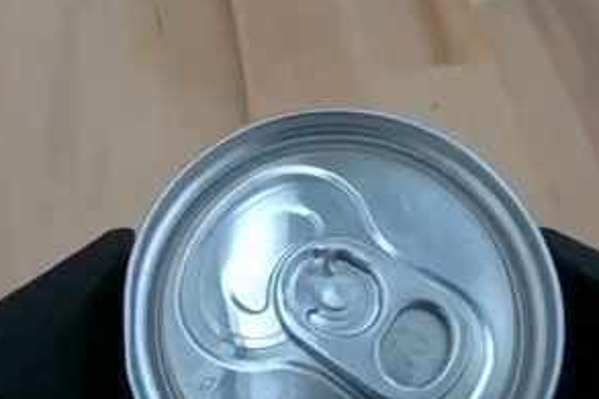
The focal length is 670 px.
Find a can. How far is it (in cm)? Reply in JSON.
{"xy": [344, 307], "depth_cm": 8.1}
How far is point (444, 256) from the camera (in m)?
0.085
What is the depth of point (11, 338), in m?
0.068
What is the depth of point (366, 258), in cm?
8.4
